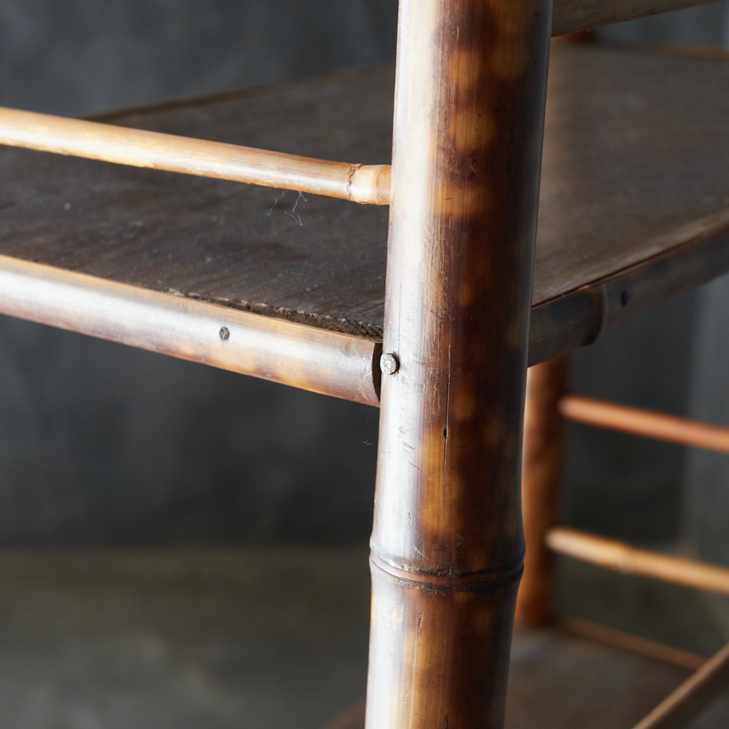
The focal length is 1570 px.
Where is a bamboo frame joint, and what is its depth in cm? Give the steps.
Pixel: (447, 577)
Edge pixels: (370, 561), (518, 579)
Size in pixels = √((518 − 370)² + (579 − 561)²) = 149 px
True size ≈ 3.5 cm
Depth = focal length × true size / size in pixels = 1570 × 3.5 / 149 = 36.9 cm
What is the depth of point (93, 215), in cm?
44.7
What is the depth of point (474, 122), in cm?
34.4
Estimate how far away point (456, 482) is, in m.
0.360
